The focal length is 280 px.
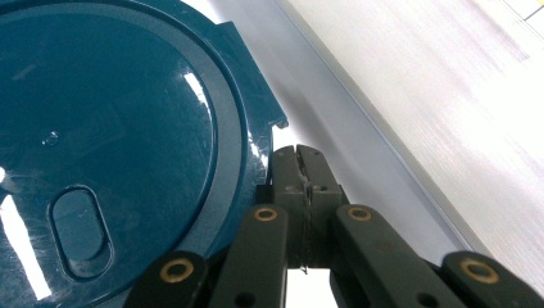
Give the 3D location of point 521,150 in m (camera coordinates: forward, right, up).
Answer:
(0.177, 0.160, 0.003)

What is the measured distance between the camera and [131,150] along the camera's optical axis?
93mm

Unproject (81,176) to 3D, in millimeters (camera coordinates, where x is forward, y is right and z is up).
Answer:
(89, -61, -7)

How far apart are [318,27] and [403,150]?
0.319ft

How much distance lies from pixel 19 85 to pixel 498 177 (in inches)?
9.45

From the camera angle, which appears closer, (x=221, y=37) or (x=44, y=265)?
(x=44, y=265)

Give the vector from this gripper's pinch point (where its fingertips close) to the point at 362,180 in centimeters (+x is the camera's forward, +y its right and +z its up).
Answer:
(5.7, 4.7, -0.7)

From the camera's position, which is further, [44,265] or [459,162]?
[459,162]

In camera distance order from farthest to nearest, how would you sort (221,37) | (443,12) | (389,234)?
(443,12), (221,37), (389,234)

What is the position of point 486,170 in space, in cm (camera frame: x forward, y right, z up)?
(16.9, 13.3, -0.9)

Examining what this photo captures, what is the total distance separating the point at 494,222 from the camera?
158 millimetres

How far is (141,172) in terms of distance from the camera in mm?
91

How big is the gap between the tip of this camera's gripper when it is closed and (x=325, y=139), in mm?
70

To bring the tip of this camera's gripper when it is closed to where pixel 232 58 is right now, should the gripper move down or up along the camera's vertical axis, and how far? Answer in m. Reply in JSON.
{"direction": "up", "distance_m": 0.046}

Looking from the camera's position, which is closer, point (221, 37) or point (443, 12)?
point (221, 37)

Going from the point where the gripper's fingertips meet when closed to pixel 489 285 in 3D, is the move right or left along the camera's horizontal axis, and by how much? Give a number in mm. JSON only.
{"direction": "right", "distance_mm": 32}

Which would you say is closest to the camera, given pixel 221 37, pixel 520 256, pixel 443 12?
pixel 221 37

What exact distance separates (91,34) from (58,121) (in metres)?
0.04

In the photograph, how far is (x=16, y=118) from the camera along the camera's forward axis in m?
0.09

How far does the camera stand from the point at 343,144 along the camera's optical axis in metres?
0.18

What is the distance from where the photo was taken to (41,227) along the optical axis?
3.26 inches

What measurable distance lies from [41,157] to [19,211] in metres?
0.02

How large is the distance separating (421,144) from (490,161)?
0.150ft

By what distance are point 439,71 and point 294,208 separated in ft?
0.56

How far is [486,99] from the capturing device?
186 millimetres

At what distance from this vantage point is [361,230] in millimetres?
65

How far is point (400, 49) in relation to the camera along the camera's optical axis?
7.47 inches
